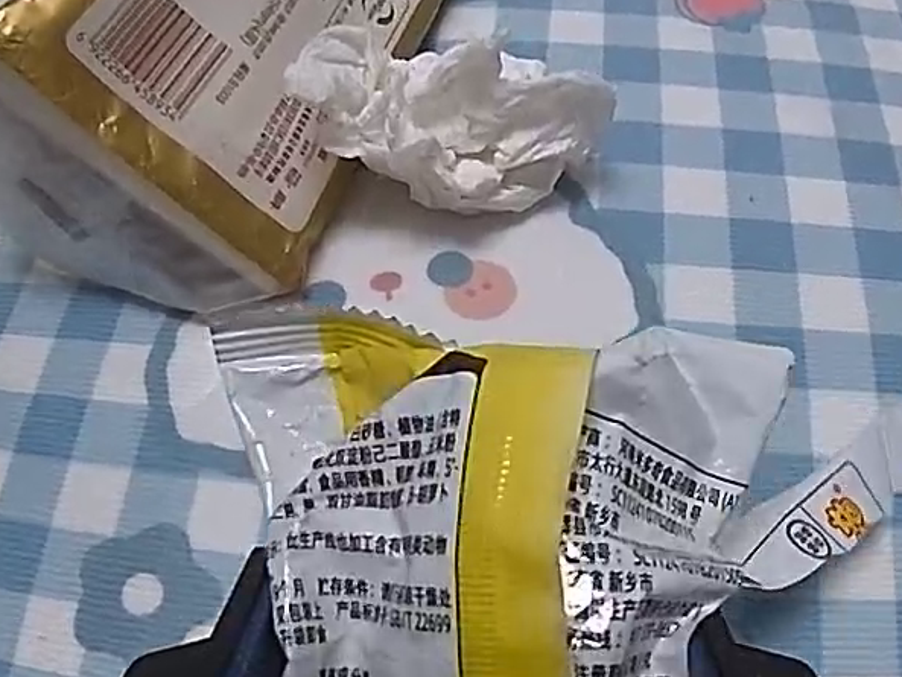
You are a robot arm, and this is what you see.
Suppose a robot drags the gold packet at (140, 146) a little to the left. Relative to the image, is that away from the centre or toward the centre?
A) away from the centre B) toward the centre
A
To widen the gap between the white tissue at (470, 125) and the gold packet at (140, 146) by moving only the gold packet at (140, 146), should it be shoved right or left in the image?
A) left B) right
A
